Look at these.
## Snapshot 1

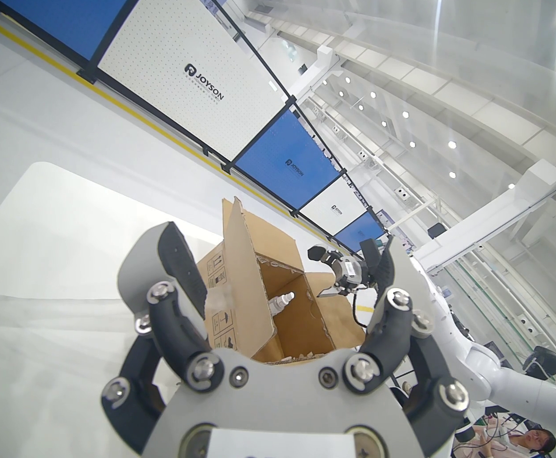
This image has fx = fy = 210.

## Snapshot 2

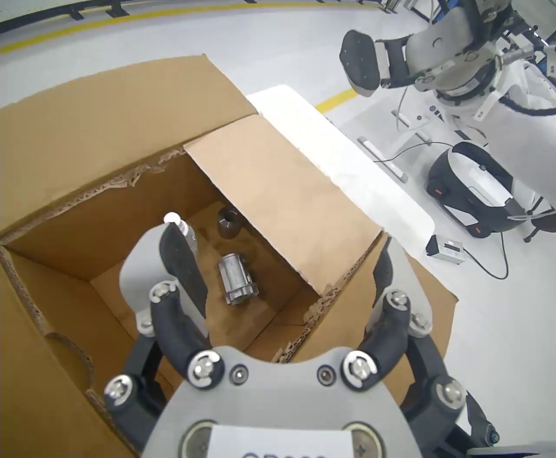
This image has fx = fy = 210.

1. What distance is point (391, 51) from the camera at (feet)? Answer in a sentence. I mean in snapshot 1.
The camera is separated from point (391, 51) by 16.4 feet.
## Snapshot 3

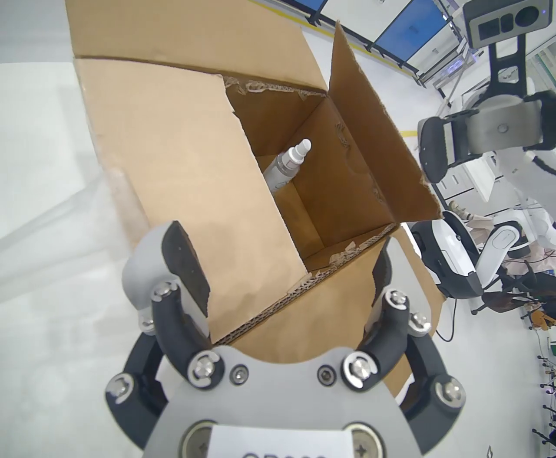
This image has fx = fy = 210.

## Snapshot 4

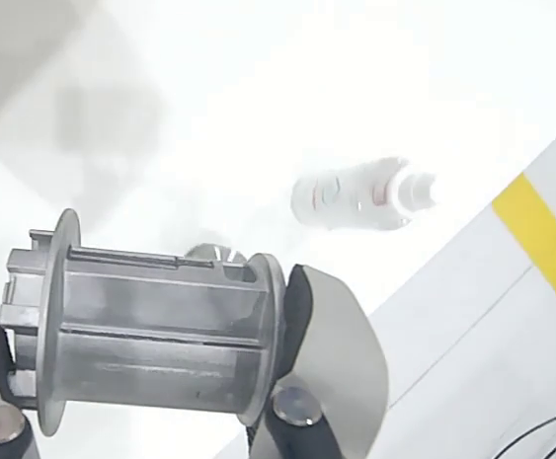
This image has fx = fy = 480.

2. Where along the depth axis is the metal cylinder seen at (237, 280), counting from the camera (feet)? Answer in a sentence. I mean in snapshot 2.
Seen from the camera, the metal cylinder seen at (237, 280) lies at a depth of 1.0 feet.
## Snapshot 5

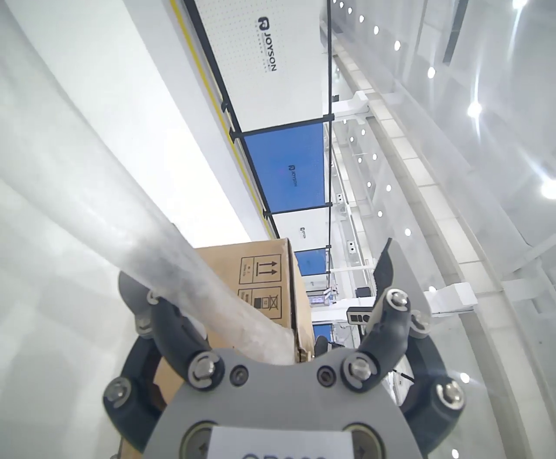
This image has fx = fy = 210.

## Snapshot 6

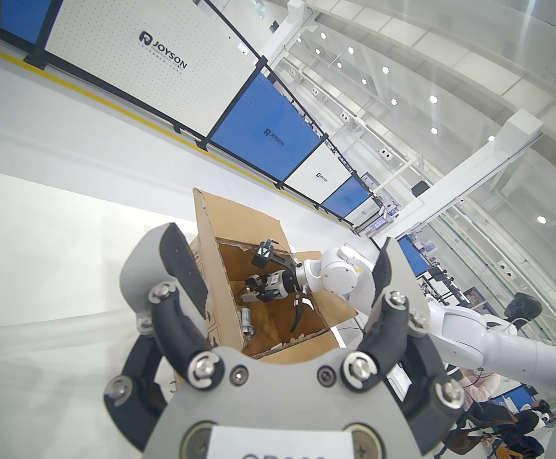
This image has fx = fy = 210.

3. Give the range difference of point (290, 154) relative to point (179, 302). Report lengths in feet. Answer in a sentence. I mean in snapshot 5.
The additional distance from the camera to point (290, 154), beyond point (179, 302), is 8.4 feet.
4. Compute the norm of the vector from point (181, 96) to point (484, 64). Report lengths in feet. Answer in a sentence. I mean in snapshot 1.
From point (181, 96) to point (484, 64) it is 17.8 feet.
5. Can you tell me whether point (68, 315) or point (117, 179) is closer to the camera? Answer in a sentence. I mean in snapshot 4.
Comparing point (68, 315) and point (117, 179), the smaller distance from the camera belongs to point (68, 315).
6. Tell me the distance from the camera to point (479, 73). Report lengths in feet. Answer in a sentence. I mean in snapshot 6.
In camera coordinates, point (479, 73) has a depth of 12.1 feet.
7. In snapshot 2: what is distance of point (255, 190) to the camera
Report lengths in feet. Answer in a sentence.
The range from the camera to point (255, 190) is 0.8 feet.
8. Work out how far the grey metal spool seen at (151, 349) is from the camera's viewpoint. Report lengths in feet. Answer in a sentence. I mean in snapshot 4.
The range from the camera to the grey metal spool seen at (151, 349) is 0.3 feet.
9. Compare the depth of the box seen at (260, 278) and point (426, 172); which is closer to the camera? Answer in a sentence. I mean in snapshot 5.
Of the box seen at (260, 278) and point (426, 172), the camera is closer to the box seen at (260, 278).
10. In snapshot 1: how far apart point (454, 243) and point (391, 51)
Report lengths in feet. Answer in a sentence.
The distance from point (454, 243) to point (391, 51) is 16.5 feet.
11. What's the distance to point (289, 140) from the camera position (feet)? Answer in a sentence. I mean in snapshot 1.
The distance from the camera to point (289, 140) is 8.8 feet.
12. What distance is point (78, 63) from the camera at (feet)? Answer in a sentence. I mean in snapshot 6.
The distance between the lens and point (78, 63) is 5.0 feet.
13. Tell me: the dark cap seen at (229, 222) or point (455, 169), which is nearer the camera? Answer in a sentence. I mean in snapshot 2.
For the dark cap seen at (229, 222) versus point (455, 169), closer to the camera is the dark cap seen at (229, 222).
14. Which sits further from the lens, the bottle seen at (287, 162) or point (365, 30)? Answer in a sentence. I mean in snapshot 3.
Out of point (365, 30) and the bottle seen at (287, 162), the one further from the camera is point (365, 30).
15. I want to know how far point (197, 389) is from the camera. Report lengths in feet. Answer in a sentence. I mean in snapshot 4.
The distance between the lens and point (197, 389) is 0.3 feet.
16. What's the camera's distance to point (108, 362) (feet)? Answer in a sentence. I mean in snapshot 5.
As far as I can tell, point (108, 362) is 0.6 feet from the camera.
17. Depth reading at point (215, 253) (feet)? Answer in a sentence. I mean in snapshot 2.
The camera sees point (215, 253) at a depth of 1.1 feet.
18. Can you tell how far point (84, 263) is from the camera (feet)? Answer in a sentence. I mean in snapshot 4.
The picture puts point (84, 263) at a depth of 0.3 feet.
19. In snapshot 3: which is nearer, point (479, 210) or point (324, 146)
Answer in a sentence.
Comparing point (479, 210) with point (324, 146), the nearer to the camera is point (324, 146).
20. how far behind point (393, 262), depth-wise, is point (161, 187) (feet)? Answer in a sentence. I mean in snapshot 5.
The difference in camera distance, point (161, 187) minus point (393, 262), is 0.6 feet.
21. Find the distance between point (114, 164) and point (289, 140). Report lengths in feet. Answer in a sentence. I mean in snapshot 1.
The 3D distance between point (114, 164) and point (289, 140) comes to 6.3 feet.
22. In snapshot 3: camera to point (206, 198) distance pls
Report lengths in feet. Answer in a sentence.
Point (206, 198) appears at a camera distance of 0.5 feet.
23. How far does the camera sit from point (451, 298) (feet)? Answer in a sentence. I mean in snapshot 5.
The distance between the lens and point (451, 298) is 14.1 feet.
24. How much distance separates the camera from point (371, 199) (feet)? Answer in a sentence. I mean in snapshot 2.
From where the picture was taken, point (371, 199) is about 1.7 feet away.
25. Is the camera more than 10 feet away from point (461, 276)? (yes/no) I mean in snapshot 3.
No.
